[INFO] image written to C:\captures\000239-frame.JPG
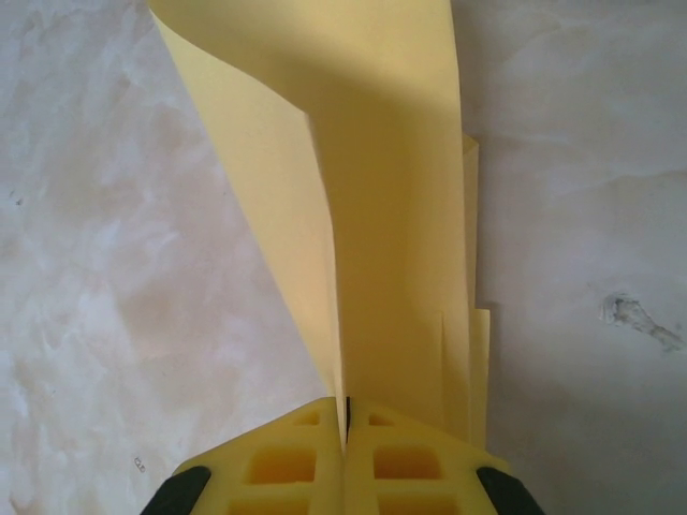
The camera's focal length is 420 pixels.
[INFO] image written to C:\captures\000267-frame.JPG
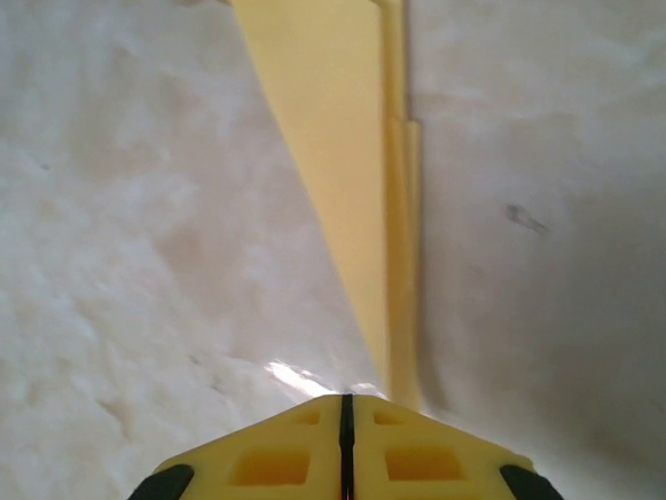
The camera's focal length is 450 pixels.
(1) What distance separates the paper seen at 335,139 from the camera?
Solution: 15.6 cm
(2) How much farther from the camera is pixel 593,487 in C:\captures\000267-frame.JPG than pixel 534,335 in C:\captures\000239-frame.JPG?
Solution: 3.0 cm
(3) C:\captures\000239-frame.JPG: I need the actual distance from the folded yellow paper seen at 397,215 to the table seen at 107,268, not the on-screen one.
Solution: 10.9 cm
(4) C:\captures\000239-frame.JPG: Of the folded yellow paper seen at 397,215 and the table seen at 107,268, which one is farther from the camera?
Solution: the table
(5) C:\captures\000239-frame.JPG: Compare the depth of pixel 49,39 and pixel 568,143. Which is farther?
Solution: pixel 49,39
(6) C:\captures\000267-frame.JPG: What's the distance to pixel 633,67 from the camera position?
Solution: 11.6 cm
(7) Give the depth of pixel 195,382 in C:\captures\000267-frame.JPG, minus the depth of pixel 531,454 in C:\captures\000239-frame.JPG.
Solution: 10.0 cm
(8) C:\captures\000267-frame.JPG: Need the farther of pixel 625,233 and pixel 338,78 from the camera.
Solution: pixel 338,78
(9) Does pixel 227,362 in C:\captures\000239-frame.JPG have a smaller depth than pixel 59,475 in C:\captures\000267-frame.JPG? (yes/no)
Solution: yes
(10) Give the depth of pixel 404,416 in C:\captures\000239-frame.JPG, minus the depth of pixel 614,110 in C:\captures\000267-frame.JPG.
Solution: -3.7 cm
